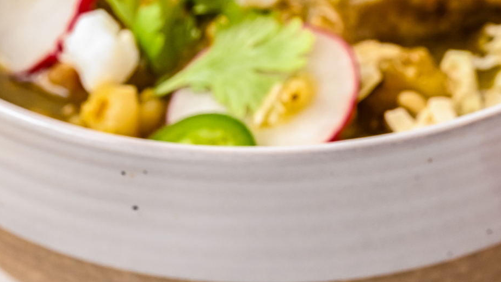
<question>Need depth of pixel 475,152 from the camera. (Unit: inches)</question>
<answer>It's 12.7 inches away.</answer>
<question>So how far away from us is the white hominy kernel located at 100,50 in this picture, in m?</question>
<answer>About 0.370 metres from the camera.</answer>
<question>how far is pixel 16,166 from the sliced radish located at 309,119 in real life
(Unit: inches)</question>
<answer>They're about 2.3 inches apart.</answer>
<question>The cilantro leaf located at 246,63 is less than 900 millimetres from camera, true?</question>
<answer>yes</answer>
